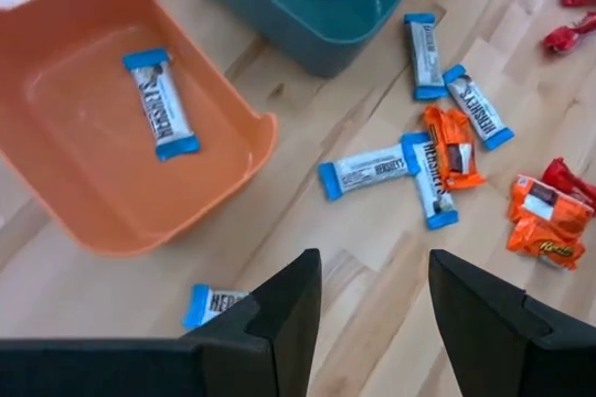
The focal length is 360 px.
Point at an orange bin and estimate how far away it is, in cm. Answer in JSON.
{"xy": [87, 143], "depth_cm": 28.6}
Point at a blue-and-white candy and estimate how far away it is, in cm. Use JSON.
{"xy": [214, 300], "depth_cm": 28.2}
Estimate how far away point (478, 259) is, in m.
0.347
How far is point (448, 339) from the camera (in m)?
0.091
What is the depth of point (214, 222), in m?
0.301
